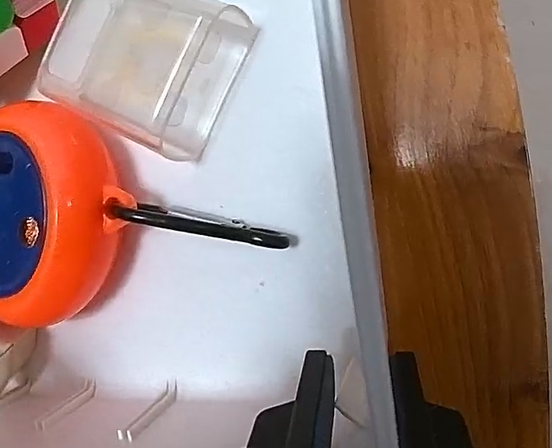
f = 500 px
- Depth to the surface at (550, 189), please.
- approx. 28.9 in
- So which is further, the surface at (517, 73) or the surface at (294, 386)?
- the surface at (517, 73)
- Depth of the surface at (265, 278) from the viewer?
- approx. 6.1 in
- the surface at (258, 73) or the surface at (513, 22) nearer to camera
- the surface at (258, 73)
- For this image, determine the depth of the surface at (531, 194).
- approx. 5.4 in
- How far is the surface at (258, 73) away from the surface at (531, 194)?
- approx. 3.7 in
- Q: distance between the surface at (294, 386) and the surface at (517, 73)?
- approx. 30.2 in
